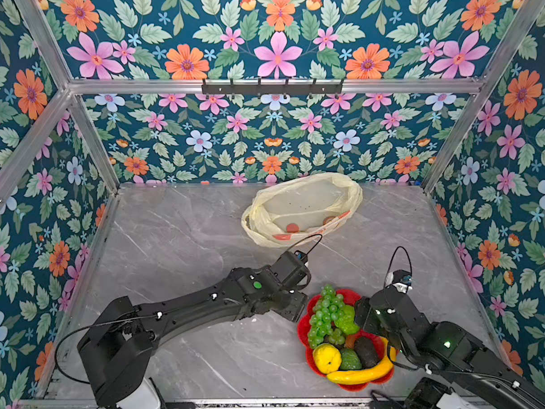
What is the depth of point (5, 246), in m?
0.754
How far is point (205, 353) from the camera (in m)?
0.860
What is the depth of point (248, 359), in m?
0.845
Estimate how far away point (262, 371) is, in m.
0.829
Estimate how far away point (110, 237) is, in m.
1.098
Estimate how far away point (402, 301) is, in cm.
58.1
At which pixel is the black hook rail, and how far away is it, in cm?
(258, 88), 94.2 cm
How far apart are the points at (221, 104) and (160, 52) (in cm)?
22.2
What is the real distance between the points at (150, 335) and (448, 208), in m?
1.104
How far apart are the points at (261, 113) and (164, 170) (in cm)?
42.6
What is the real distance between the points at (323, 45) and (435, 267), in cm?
73.1
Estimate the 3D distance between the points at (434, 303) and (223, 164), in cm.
80.7
